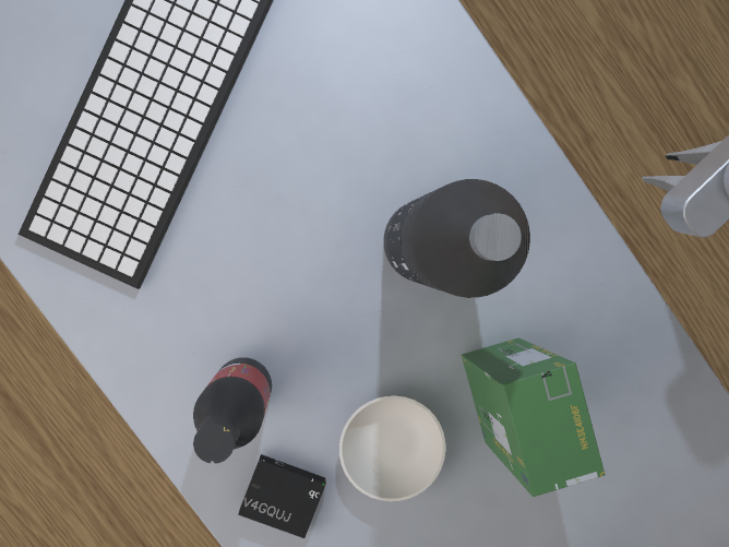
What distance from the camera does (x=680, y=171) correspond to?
164.3 centimetres

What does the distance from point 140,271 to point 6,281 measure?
95.8 centimetres

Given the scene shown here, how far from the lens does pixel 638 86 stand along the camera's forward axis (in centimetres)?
163.0

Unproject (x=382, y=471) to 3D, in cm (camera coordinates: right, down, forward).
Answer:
(1.9, 20.9, 78.5)

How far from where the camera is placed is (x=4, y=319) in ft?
5.104

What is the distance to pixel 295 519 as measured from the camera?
30.06 inches

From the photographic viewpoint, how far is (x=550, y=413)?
62.0 cm

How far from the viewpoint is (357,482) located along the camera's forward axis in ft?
2.505

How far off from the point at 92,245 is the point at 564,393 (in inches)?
18.70

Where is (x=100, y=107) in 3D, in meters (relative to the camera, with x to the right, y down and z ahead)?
(-0.262, -0.165, 0.741)

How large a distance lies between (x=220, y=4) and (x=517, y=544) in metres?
0.644

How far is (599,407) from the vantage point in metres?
0.804

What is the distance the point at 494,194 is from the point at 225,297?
0.347 meters

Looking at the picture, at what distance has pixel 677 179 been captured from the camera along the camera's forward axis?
25.54 inches

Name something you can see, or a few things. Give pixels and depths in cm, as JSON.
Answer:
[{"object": "bowl", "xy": [392, 448], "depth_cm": 78.6}, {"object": "bottle", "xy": [459, 238], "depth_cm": 50.4}, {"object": "box", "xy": [534, 415], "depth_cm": 61.9}]
